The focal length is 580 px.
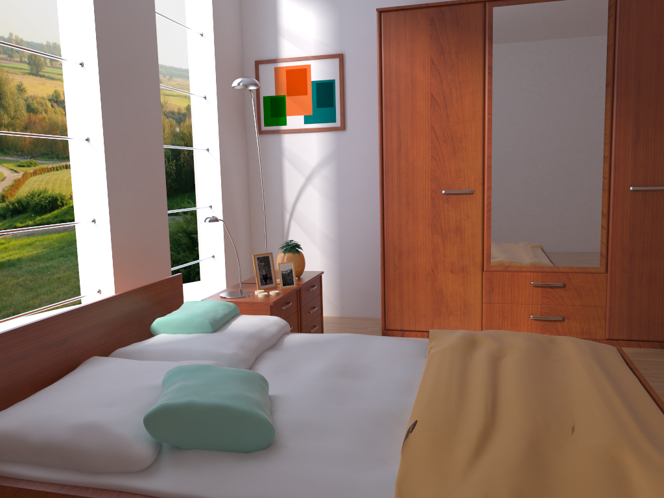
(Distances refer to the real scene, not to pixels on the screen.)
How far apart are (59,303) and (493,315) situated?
2.37 m

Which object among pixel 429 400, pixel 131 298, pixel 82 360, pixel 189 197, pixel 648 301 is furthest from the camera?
pixel 189 197

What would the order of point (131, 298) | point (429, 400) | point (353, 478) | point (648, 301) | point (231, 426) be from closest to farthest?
point (353, 478) < point (231, 426) < point (429, 400) < point (131, 298) < point (648, 301)

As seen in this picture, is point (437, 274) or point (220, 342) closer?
point (220, 342)

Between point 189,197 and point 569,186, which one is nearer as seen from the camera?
point 569,186

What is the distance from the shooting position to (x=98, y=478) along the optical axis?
1396 millimetres

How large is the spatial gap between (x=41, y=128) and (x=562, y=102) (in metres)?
3.92

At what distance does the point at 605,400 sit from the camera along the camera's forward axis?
5.58 feet

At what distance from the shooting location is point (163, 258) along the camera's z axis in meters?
3.12

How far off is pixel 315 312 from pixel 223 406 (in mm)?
2012

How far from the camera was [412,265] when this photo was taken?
3.54 m

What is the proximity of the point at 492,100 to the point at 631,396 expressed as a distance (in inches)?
78.9

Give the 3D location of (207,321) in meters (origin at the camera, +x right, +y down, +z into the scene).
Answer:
(-0.50, 0.29, 2.32)

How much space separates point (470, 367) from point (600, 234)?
168 cm

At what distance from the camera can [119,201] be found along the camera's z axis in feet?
9.00

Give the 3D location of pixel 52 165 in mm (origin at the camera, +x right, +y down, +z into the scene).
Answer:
(-2308, -687, 4744)

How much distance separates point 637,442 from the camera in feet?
4.73

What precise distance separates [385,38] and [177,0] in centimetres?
310

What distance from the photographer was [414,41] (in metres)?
3.37

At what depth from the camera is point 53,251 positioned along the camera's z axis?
15.7 ft

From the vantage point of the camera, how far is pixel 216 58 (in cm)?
372

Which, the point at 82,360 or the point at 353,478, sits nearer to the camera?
the point at 353,478

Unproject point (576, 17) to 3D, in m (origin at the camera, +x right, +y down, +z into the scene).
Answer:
(1.33, -1.26, 3.14)
